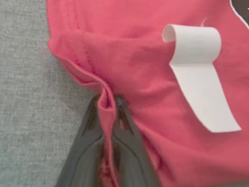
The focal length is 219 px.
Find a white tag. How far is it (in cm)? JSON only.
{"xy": [198, 79], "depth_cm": 10.5}
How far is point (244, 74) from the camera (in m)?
0.11
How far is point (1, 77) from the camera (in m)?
0.10
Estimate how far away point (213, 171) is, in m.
0.09
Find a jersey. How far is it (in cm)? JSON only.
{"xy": [133, 3], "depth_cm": 14.2}
